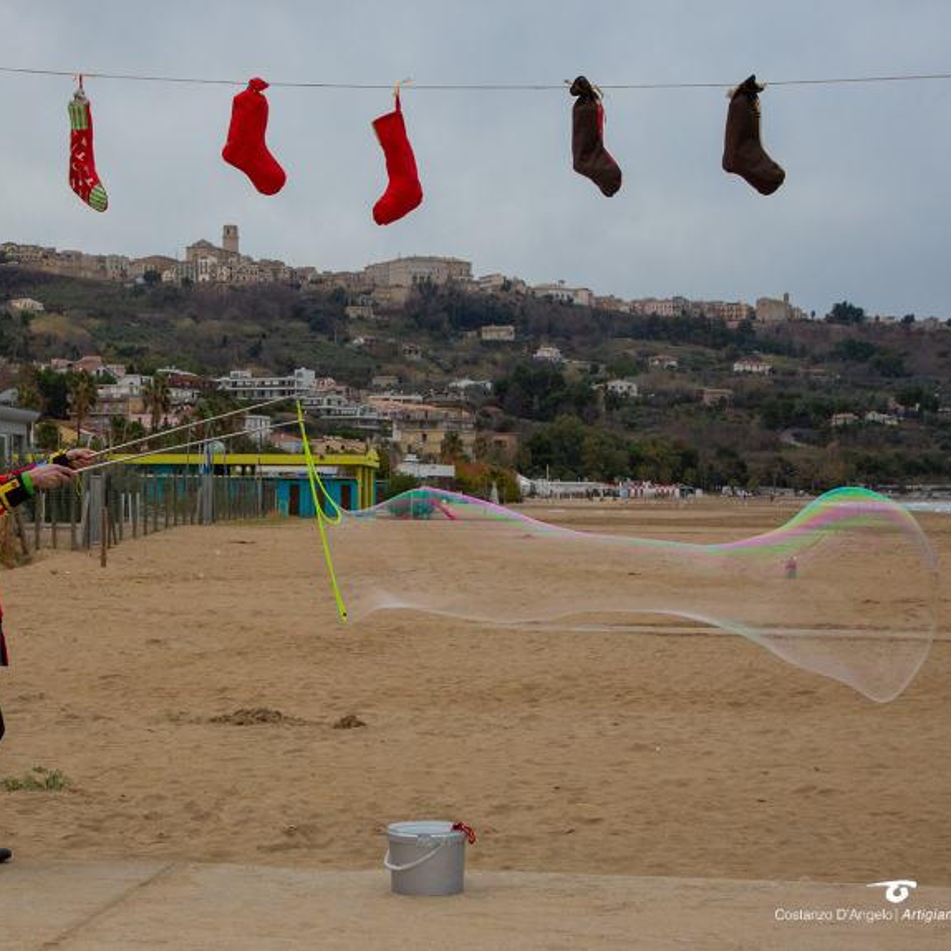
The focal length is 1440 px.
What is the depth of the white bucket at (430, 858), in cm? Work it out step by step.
Endpoints: (386, 841), (475, 841)
Real span: about 34.8 cm
Span in the image = 475 - 386 = 89 px
Depth = focal length * real span / span in the image = 1440 * 34.8 / 89 = 563.1 cm
